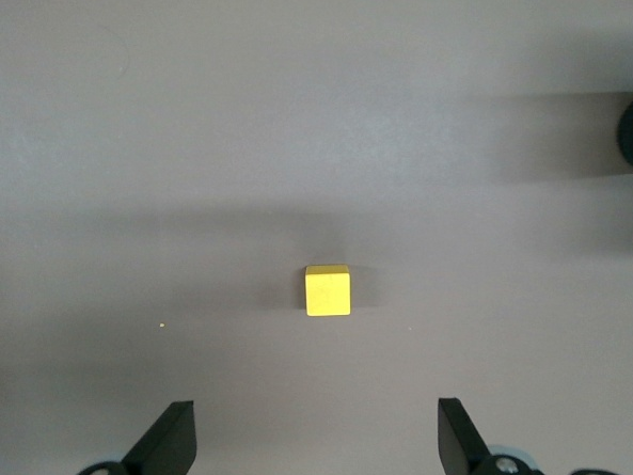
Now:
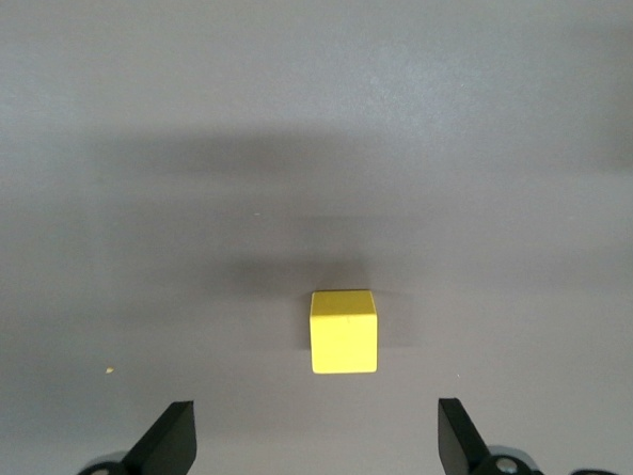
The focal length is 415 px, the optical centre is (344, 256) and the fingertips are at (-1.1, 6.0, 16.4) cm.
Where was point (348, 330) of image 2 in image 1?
[330, 284]
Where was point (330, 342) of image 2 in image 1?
[318, 292]
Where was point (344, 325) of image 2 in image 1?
[327, 280]
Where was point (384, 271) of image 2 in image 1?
[355, 251]
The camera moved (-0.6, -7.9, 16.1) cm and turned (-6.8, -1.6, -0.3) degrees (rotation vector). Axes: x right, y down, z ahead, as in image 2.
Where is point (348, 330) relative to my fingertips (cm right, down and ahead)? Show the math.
Same point in image 1: (330, 284)
Lens distortion: small
Corrected for the turn = (330, 284) rotated by (6.8, 1.6, 0.3) degrees = (342, 235)
Shift in y = 235 − 330 = -95 px
Pixels from centre = 235 − 256 = -21 px
Depth = (focal length × move down − pixels from centre × move ahead) ÷ shift = (415 × (-7.9) − (-21) × 16.1) ÷ (-95) = (-3278.5 − (-338.1)) ÷ (-95) = -2940.4 ÷ (-95) = 31.0 cm
Right of the camera = (x − centre x) × depth ÷ focal length = (348 − 344) × 31.0 ÷ 415 = 0.3 cm
Down from the camera = (y − centre y) × depth ÷ focal length = (330 − 256) × 31.0 ÷ 415 = 5.5 cm
From the fingertips = (right, down, depth) − fingertips = (0.3, 5.5, 31.0) − (-1.1, 6.0, 16.4) = (1.4, -0.5, 14.6) cm
Between the fingers? no
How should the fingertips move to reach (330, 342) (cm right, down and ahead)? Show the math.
Same point in image 1: (318, 292)
Lens distortion: small
Corrected for the turn = (318, 292) rotated by (6.8, 1.6, 0.3) degrees = (330, 243)
Shift in y = 243 − 342 = -99 px
Pixels from centre = 243 − 256 = -13 px
Depth = (focal length × move down − pixels from centre × move ahead) ÷ shift = (415 × (-7.9) − (-13) × 16.1) ÷ (-99) = (-3278.5 − (-209.3)) ÷ (-99) = -3069.2 ÷ (-99) = 31.0 cm
Right of the camera = (x − centre x) × depth ÷ focal length = (330 − 344) × 31.0 ÷ 415 = -1.0 cm
Down from the camera = (y − centre y) × depth ÷ focal length = (342 − 256) × 31.0 ÷ 415 = 6.4 cm
From the fingertips = (right, down, depth) − fingertips = (-1.0, 6.4, 31.0) − (-1.1, 6.0, 16.4) = (0.1, 0.4, 14.6) cm
Between the fingers? no
